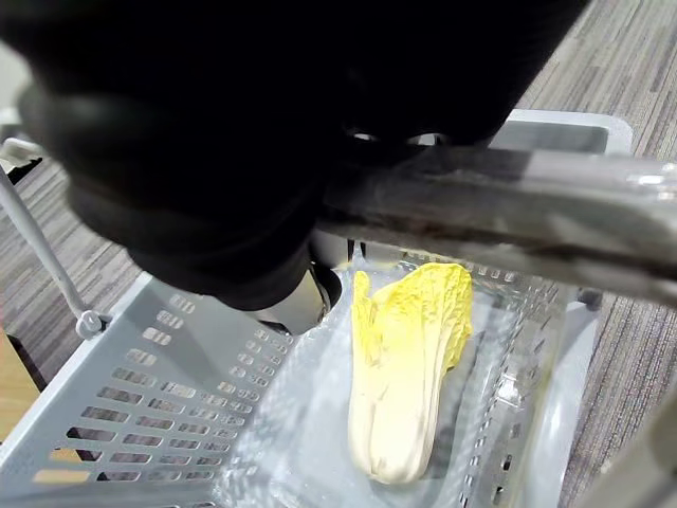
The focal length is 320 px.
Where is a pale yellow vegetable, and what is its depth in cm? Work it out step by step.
Pixel: (415, 311)
Opposite edges: (406, 481), (413, 272)
Apparent size = sqrt((413 - 406)^2 + (481 - 272)^2) = 209 px
Actual size ≈ 16.8 cm
Depth = focal length * actual size / apparent size = 320 * 16.8 / 209 = 25.7 cm
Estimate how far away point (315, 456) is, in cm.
31.6
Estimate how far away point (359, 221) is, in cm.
7.3
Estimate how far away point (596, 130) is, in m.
0.19
